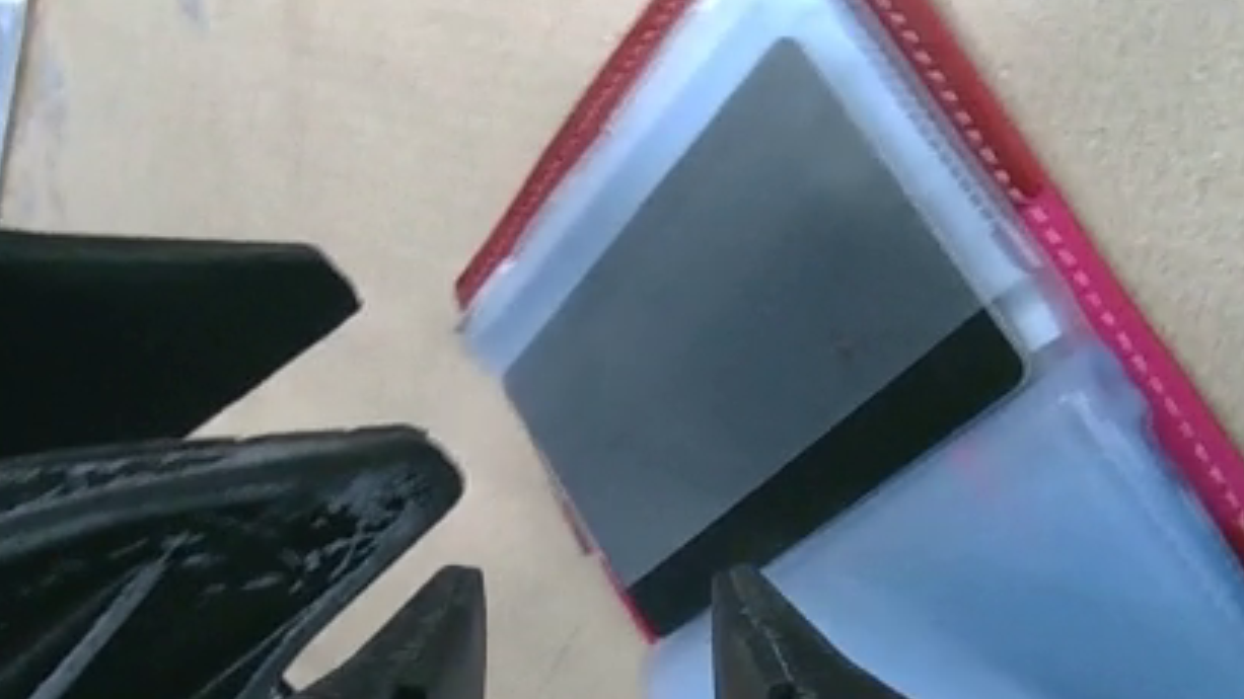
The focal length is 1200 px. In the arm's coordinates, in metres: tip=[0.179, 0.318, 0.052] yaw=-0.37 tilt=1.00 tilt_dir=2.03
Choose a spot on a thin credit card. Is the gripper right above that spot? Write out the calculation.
Thin credit card: at (774, 341)
Where the gripper would land: (790, 528)
Offset right in the picture ≈ -0.002 m
Offset up in the picture ≈ 0.027 m
Picture right, in the arm's axes = (cos(yaw), sin(yaw)) = (cos(-0.37), sin(-0.37)) = (0.932, -0.362)
Picture up, in the arm's axes = (-sin(yaw), cos(yaw)) = (0.362, 0.932)
Move = offset right × picture right + offset up × picture up = -0.002 × (0.932, -0.362) + 0.027 × (0.362, 0.932) = (0.008, 0.026) m
New position = tip + move = (0.179, 0.318) + (0.008, 0.026) = (0.187, 0.344) m
Length of the move = √(0.008² + 0.026²) = 0.027 m
Lined up (within 0.02 m)? 0.027 ≥ 0.02, so no
